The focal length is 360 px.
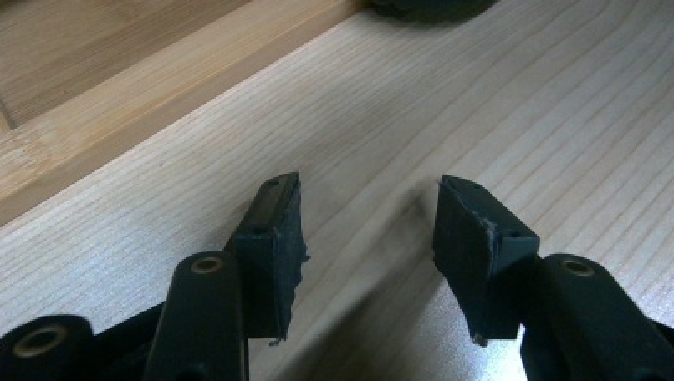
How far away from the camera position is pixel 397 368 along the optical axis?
9.8 centimetres

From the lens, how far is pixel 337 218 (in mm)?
114

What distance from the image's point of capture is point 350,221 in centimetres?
11.3

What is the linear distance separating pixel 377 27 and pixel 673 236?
0.400ft

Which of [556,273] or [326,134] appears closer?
[556,273]

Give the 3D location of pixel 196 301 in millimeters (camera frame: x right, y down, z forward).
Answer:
(-23, 19, 60)

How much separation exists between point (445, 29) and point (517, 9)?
3.2 centimetres

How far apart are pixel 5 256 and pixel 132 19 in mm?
91

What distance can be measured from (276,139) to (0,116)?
8.7cm

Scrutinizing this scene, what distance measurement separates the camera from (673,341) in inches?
2.19

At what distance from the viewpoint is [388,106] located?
5.08 inches

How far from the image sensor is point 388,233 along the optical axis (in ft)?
0.367

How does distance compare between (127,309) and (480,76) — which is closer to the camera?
(127,309)

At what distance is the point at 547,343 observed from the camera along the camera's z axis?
6.3cm

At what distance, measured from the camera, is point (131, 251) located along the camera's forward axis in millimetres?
108

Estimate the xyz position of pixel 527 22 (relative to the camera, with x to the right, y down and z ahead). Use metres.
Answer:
(0.076, -0.067, 0.144)

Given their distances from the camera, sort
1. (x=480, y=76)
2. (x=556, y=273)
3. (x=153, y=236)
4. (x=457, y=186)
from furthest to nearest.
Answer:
(x=480, y=76) → (x=153, y=236) → (x=457, y=186) → (x=556, y=273)

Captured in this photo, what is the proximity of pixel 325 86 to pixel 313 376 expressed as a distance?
0.311 ft

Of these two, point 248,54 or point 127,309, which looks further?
point 248,54

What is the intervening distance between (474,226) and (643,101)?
0.353 ft

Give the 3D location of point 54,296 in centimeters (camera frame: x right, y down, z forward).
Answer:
(-8.1, 3.1, 10.3)

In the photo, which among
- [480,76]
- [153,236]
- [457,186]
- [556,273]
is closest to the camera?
[556,273]

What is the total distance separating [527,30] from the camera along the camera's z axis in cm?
14.3
